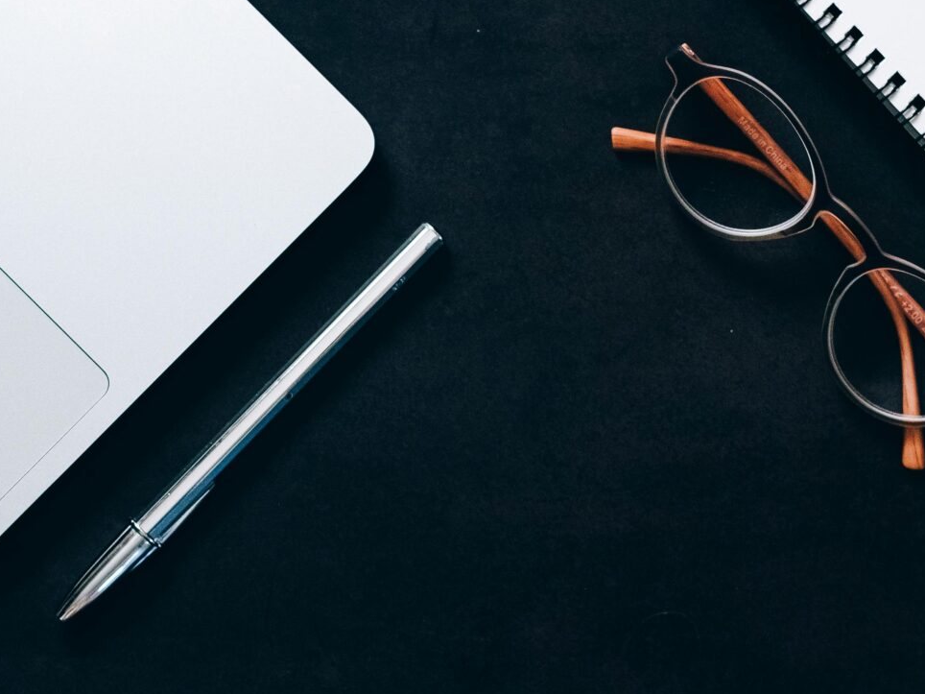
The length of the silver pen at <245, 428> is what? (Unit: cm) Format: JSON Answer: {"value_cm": 15}
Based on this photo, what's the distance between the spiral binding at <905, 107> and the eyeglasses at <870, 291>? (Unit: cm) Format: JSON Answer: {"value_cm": 5}
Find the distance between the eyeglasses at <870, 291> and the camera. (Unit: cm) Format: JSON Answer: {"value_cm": 61}
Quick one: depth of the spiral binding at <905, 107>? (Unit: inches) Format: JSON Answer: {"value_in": 23}
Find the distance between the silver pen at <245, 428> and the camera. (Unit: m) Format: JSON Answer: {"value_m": 0.60}
